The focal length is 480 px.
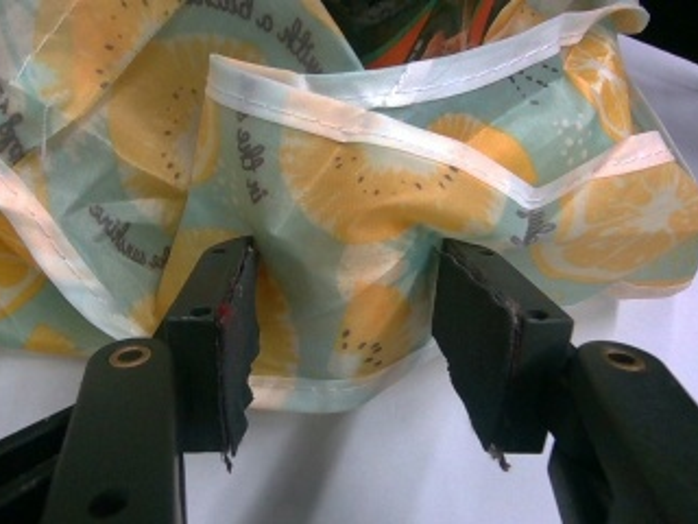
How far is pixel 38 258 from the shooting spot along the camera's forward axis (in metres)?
0.11

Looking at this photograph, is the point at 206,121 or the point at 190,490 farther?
the point at 190,490

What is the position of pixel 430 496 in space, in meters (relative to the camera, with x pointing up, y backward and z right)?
(-0.062, -0.128, 0.021)

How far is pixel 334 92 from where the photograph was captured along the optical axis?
0.279 feet

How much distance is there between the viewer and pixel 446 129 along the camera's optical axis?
0.09 m

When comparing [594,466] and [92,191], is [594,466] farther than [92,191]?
No

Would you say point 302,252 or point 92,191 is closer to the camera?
point 302,252

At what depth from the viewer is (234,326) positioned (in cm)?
7.6

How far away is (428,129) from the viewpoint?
9.2 cm

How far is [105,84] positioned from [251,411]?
0.09m

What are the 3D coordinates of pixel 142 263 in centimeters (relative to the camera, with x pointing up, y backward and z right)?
(0.0, -11.2, -5.1)

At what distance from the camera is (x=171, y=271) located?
105mm

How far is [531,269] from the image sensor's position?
110 millimetres

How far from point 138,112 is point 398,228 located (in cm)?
7.4

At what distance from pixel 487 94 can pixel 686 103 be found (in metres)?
0.26

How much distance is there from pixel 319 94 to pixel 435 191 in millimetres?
27

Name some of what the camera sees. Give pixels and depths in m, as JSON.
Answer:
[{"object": "fabric", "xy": [365, 184], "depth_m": 0.087}]

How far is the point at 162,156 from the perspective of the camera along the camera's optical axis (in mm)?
119
